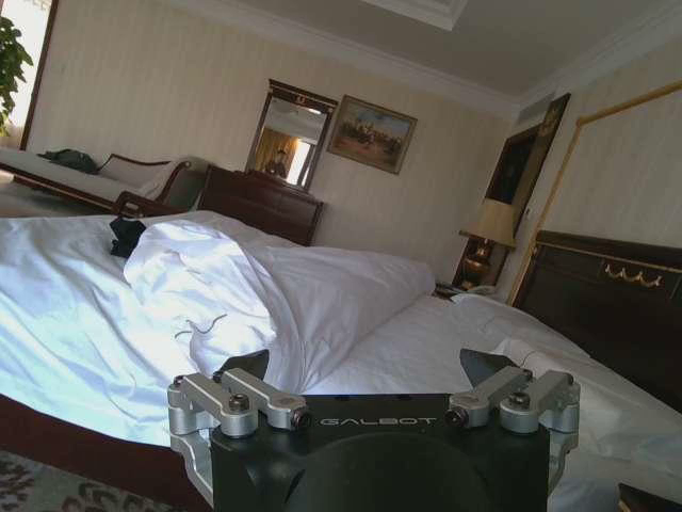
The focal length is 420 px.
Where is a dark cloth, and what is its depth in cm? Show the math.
Location: (129, 232)
Edge pixels: (120, 256), (128, 221)
Span in pixels = √((128 − 120)² + (256 − 221)²) = 36 px
True span ≈ 9.9 cm
Distance = focal length × true span / span in pixels = 420 × 9.9 / 36 = 115.5 cm
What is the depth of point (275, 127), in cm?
425.3
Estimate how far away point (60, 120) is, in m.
4.293
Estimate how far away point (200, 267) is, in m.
0.929
